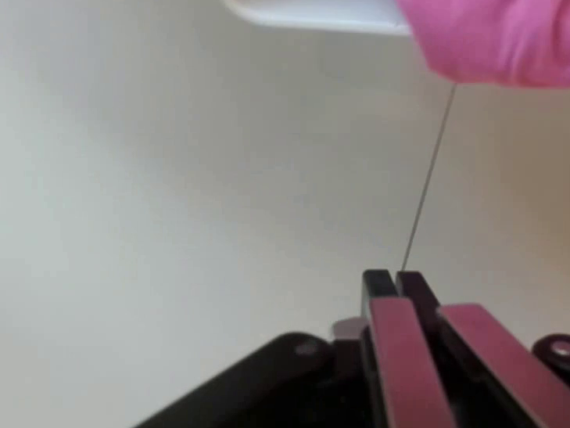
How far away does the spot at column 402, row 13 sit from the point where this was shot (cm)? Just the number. 29.1
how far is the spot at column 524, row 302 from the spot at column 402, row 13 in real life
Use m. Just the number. 0.398
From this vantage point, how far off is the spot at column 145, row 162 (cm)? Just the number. 52.6
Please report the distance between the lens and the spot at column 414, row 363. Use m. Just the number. 0.107
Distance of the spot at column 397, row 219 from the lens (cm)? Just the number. 58.5
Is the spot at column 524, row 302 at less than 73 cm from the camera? Yes.
